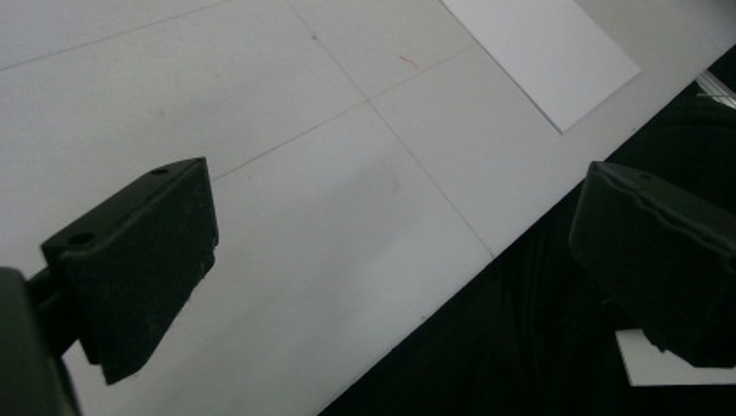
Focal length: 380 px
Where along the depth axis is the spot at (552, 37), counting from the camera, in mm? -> 264mm or so.
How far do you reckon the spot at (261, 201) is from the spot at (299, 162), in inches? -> It's about 1.1in.
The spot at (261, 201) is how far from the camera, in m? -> 0.172m, roughly.
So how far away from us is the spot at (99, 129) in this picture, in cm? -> Estimated at 16.6cm.
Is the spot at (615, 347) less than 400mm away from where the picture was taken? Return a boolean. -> True
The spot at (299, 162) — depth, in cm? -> Looks like 18.4cm.
